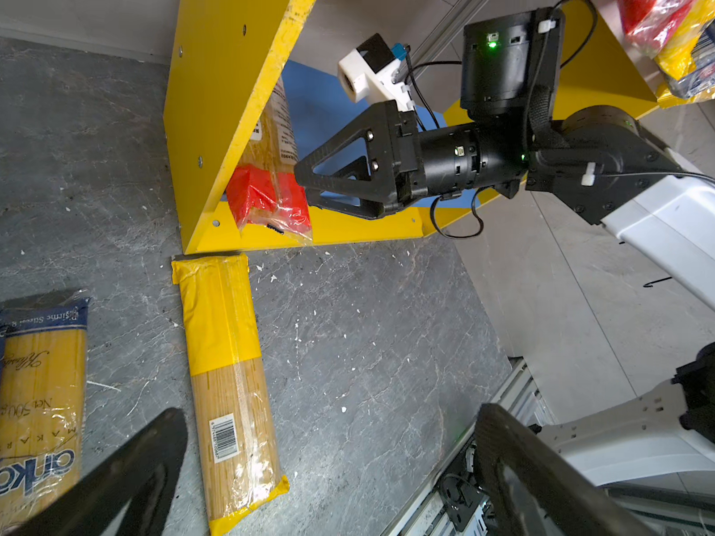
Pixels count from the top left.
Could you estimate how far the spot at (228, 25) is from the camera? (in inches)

8

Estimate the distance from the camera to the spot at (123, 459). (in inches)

3

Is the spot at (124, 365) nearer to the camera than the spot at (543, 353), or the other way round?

spot at (124, 365)

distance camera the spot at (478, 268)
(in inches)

32

